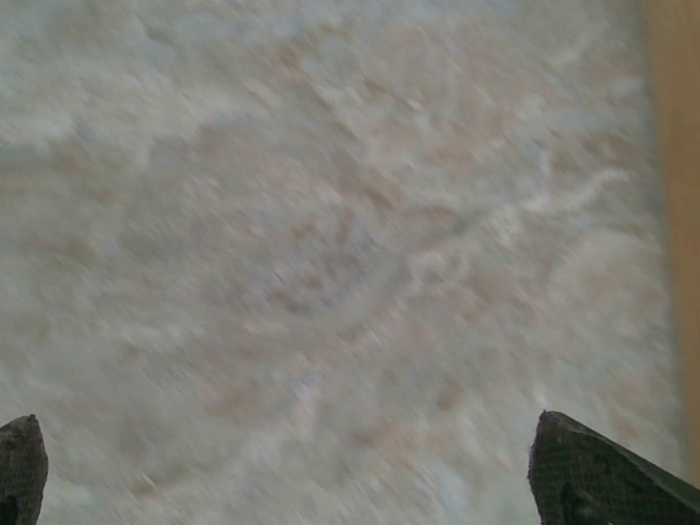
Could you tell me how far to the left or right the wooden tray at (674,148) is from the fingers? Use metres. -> 0.238 metres right
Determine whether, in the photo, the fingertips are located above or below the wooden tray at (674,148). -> below
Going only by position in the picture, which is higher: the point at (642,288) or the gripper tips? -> the point at (642,288)
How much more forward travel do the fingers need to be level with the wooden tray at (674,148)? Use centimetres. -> 23.9 centimetres
